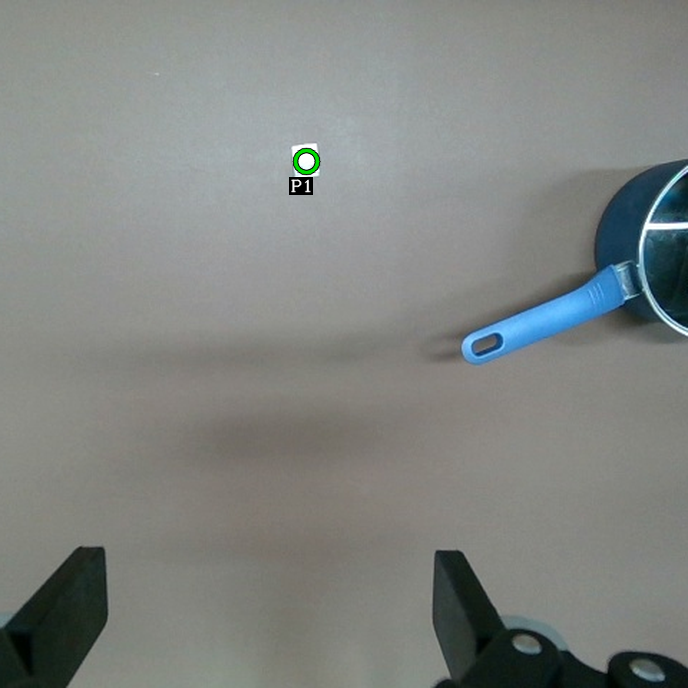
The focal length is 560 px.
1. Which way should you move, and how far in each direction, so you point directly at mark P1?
0.3 inches to the right / 8.3 inches up.
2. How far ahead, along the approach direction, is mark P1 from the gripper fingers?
15.4 inches.
